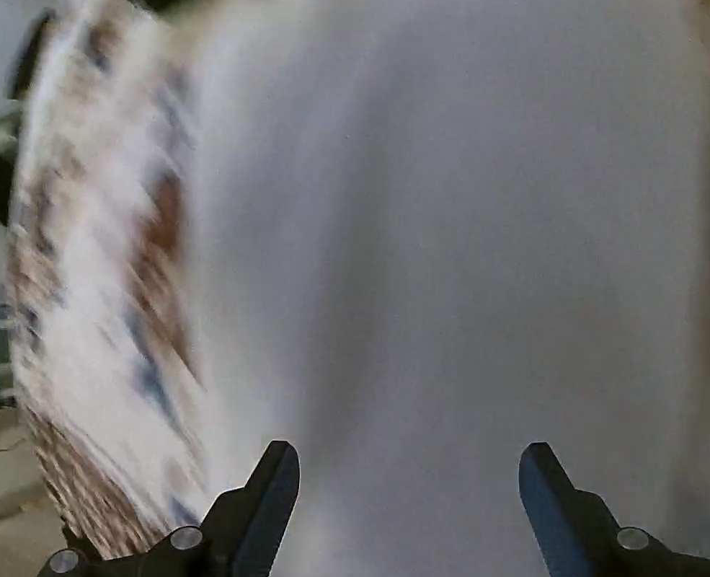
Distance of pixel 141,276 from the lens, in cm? Approximately 29.1 cm.
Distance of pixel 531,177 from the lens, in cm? Approximately 15.0 cm.
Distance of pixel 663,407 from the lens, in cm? Approximately 12.3 cm.
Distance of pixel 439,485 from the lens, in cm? Approximately 17.0 cm.
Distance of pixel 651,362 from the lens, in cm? Approximately 12.6 cm.
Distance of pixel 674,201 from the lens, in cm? Approximately 12.1 cm.
